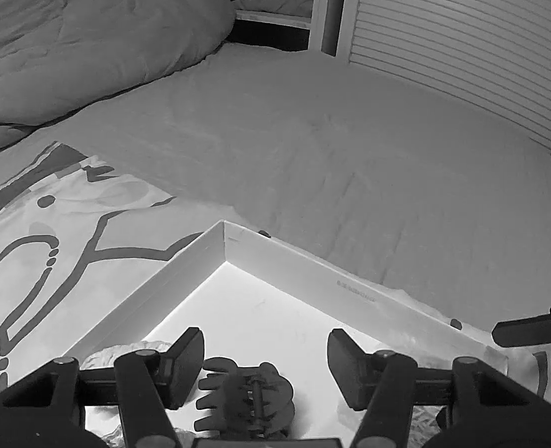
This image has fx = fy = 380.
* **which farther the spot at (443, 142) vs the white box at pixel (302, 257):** the spot at (443, 142)
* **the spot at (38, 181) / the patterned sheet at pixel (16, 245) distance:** 4 inches
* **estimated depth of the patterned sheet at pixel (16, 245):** 14 inches
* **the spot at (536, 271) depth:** 16 inches
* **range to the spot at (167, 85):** 29 inches
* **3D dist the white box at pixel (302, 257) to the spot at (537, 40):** 33 inches
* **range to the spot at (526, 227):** 19 inches
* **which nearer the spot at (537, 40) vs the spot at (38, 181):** the spot at (38, 181)
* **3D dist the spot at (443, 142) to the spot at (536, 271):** 13 inches
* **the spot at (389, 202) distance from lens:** 19 inches
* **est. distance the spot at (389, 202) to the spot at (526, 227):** 9 inches
